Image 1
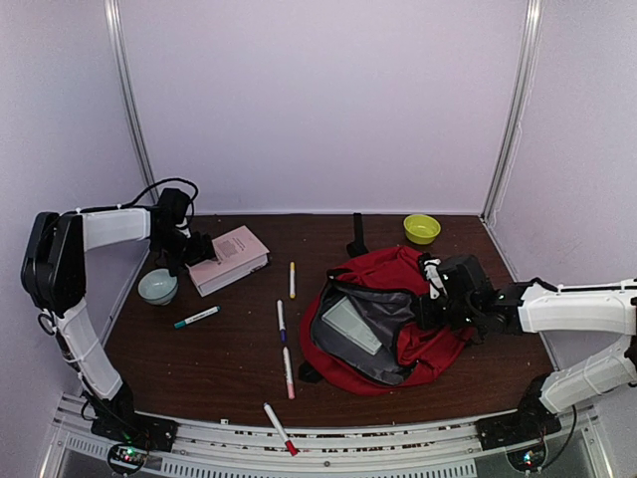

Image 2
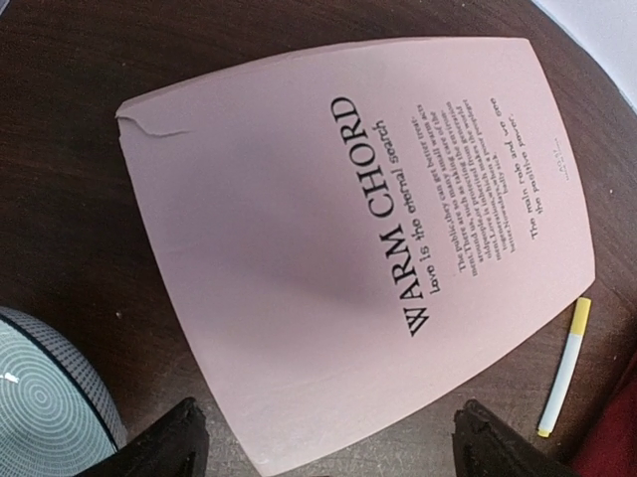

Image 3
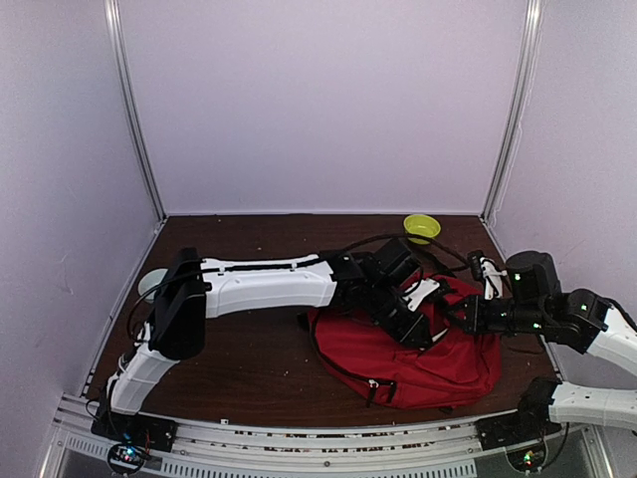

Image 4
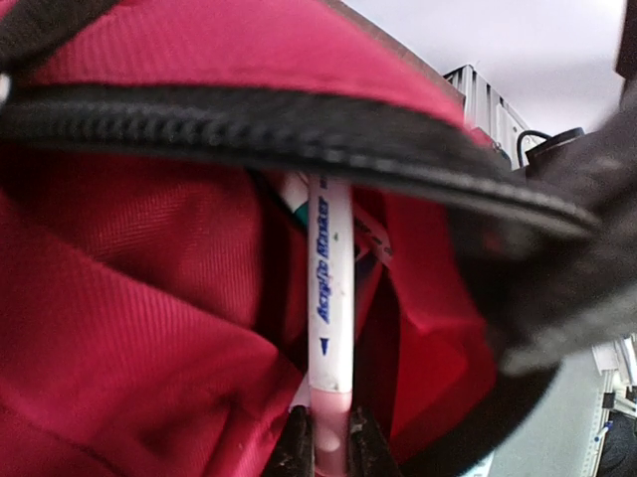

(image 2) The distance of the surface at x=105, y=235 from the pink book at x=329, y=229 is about 107mm.
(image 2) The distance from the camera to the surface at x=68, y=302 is 131mm.
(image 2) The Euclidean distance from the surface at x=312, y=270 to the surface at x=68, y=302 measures 125mm.
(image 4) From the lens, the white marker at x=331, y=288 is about 84mm away.
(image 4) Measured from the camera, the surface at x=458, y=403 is 80mm away.
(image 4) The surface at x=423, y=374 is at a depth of 99mm.
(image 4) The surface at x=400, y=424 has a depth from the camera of 96mm.
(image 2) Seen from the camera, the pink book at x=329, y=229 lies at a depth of 123mm.
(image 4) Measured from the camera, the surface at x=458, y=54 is 370mm away.
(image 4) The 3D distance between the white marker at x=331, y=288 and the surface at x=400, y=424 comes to 53mm.
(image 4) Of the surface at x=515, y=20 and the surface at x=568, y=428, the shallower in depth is the surface at x=515, y=20.
